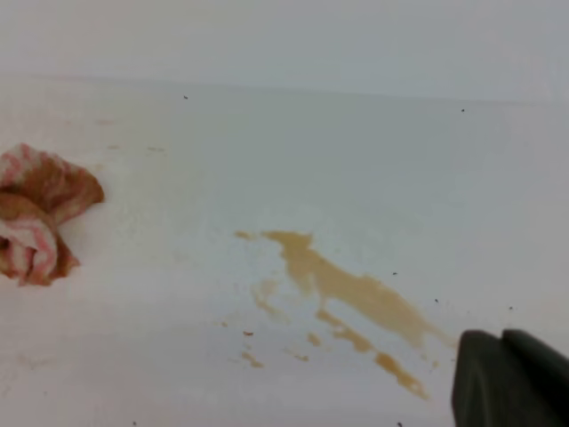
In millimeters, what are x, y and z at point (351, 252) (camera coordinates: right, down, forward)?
(55, 16, 385)

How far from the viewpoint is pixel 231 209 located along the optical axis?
412mm

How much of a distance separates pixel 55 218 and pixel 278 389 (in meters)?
0.198

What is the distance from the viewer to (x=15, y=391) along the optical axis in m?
0.277

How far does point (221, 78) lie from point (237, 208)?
20.4 centimetres

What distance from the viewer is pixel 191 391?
0.286 m

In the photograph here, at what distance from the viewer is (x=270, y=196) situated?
43.0 centimetres

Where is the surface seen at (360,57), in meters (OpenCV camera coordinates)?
(0.087, -0.174, 0.550)

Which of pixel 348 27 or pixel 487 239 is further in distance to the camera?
pixel 348 27

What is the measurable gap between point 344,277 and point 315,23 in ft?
0.935

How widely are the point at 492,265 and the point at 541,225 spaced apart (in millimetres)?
74

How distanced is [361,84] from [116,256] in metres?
0.332

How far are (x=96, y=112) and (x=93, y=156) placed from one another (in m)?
0.075

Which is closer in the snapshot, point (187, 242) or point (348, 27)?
point (187, 242)

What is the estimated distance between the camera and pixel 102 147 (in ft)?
1.515

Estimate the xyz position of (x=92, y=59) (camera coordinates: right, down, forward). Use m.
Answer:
(-0.182, -0.171, 0.546)

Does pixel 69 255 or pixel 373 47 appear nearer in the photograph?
pixel 69 255

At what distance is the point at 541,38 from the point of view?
540mm

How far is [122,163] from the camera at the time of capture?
0.446m

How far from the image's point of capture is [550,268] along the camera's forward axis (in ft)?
1.279

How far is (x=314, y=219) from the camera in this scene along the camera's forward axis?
411 millimetres
